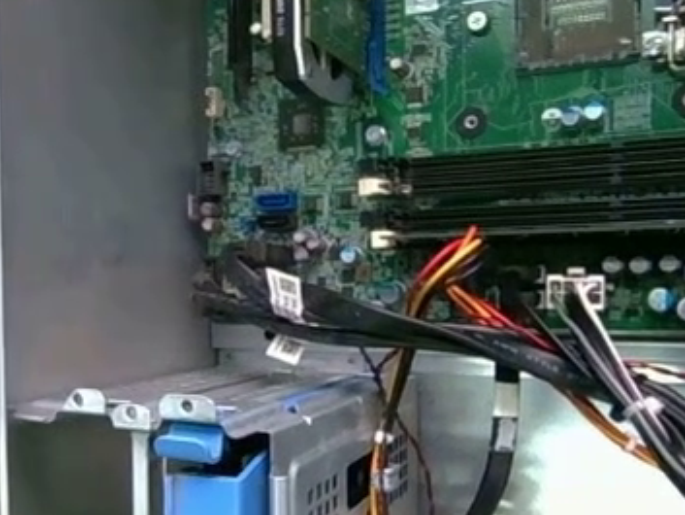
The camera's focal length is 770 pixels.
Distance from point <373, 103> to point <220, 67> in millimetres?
76 millimeters
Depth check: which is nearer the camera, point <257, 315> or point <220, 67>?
point <257, 315>
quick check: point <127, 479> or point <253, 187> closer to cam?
point <127, 479>
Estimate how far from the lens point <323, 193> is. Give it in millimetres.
333 millimeters
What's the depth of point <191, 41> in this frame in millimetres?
345 millimeters
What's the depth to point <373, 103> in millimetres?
327 millimeters
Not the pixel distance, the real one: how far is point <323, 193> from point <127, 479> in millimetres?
143 millimeters
